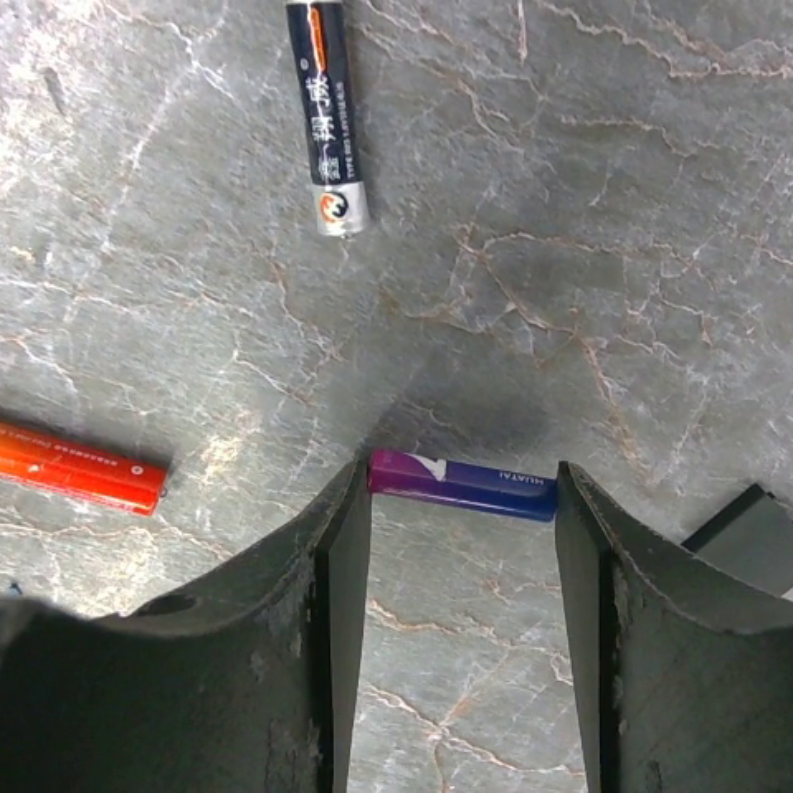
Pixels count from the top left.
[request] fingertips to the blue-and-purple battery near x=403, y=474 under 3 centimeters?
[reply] Yes.
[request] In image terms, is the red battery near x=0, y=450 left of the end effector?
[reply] Yes.
